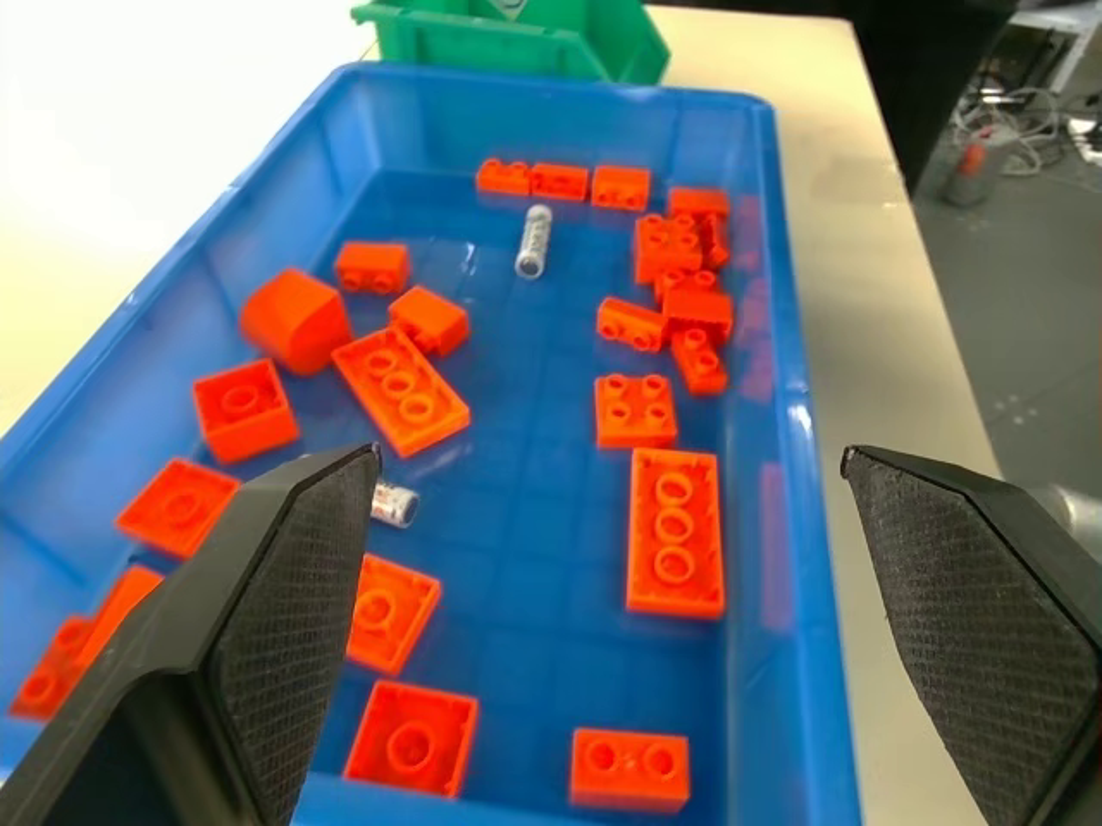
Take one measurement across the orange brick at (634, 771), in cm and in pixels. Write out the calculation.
Physical size ≈ 2.9 cm
Edges: (572, 766), (689, 776)
Size in pixels = √((689 - 572)² + (776 - 766)²) = 117 px
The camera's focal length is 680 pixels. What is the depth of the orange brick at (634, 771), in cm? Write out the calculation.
Distance from the camera = focal length × physical size / size in pixels = 680 × 2.9 / 117 = 16.9 cm
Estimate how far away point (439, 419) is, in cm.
24.7
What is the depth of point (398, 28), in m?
0.355
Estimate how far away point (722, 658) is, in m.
0.200
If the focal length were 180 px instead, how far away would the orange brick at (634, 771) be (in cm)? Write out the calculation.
Distance from the camera = focal length × physical size / size in pixels = 180 × 2.9 / 117 = 4.5 cm
